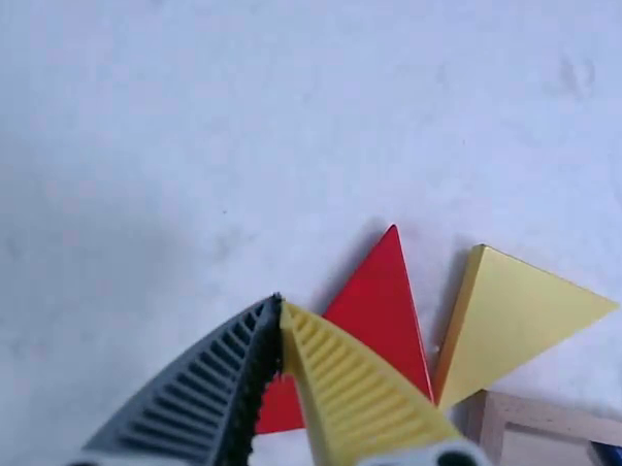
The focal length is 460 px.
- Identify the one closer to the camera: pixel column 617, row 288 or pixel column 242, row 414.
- Pixel column 242, row 414
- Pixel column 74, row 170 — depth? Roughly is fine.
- Around 16 cm
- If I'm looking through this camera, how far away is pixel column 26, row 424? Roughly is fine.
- Around 14 cm
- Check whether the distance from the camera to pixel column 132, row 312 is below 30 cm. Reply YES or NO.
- YES
